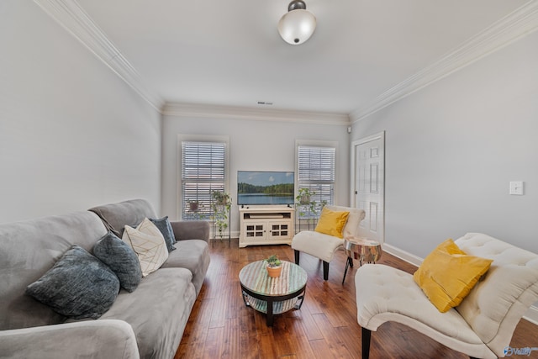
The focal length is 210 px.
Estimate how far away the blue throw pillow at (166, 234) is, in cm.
231.1
